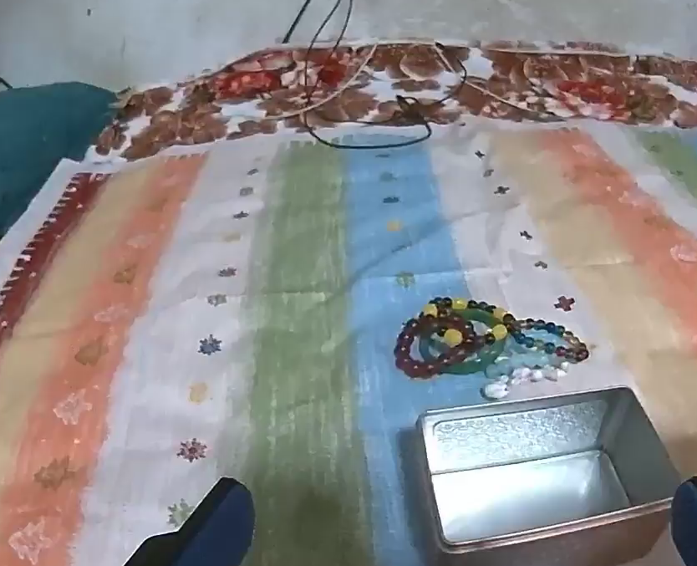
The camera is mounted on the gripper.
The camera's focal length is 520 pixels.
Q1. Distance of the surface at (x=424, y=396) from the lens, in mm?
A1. 382 mm.

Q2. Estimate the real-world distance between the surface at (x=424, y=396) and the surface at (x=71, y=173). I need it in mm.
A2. 759 mm.

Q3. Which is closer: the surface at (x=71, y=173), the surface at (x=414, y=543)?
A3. The surface at (x=414, y=543).

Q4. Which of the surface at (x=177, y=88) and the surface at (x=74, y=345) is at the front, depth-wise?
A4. The surface at (x=74, y=345).

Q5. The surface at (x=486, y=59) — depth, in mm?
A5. 950 mm.

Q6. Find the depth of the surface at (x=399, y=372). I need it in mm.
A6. 405 mm.

